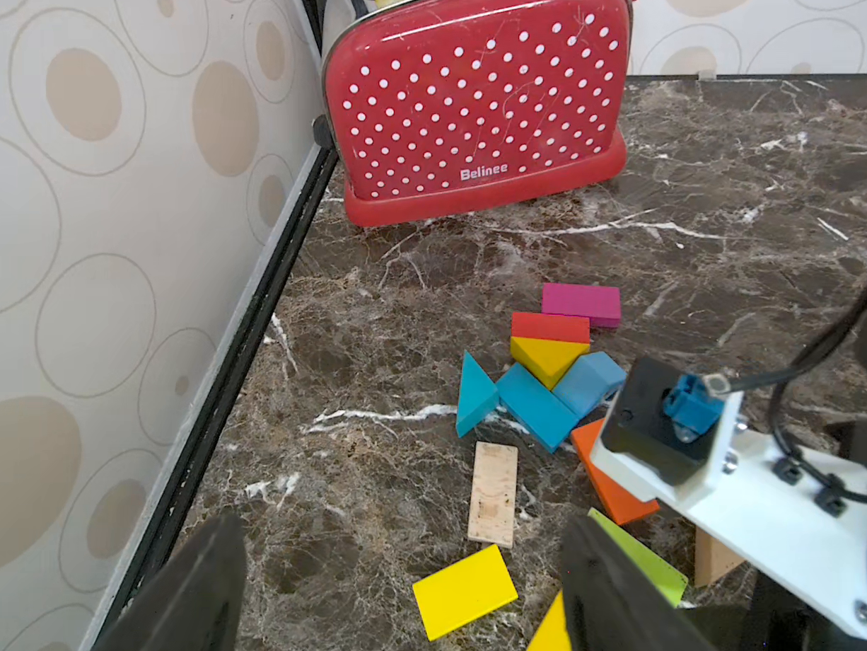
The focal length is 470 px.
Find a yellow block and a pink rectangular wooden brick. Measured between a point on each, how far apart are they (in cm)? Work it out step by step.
Yellow block: pixel (470, 589), depth ≈ 29.7 cm
Pink rectangular wooden brick: pixel (583, 301), depth ≈ 38.9 cm
Difference across the image ≈ 19.6 cm
Depth difference = 38.9 - 29.7 = 9.2 cm
Total distance = √(difference across the image² + depth difference²) = √(19.6² + 9.2²) = 21.7 cm
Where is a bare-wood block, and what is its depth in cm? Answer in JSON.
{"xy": [494, 460], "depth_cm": 33.5}
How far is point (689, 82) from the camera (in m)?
0.524
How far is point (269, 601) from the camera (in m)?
0.329
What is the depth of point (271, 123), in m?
0.558
